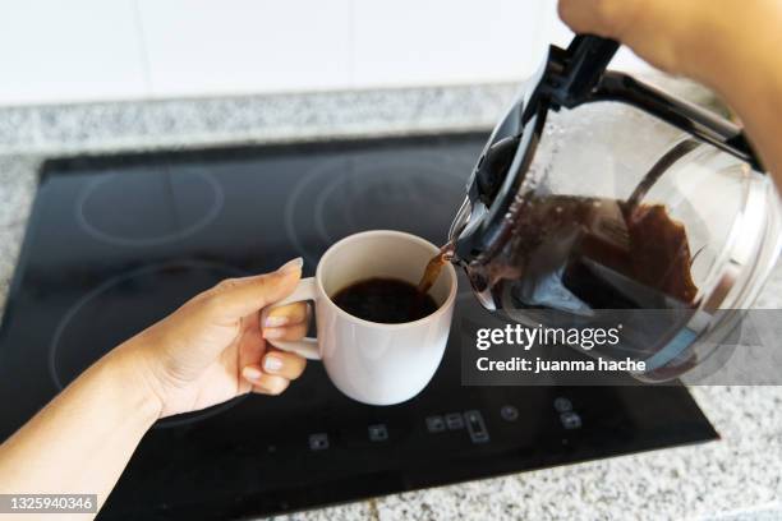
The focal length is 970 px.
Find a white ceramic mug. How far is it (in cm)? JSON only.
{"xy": [375, 342], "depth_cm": 57.5}
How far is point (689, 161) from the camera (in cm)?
53.4
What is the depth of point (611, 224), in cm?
51.9
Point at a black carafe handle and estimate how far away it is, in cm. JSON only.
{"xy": [636, 93], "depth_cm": 49.7}
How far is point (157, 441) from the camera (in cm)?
61.4
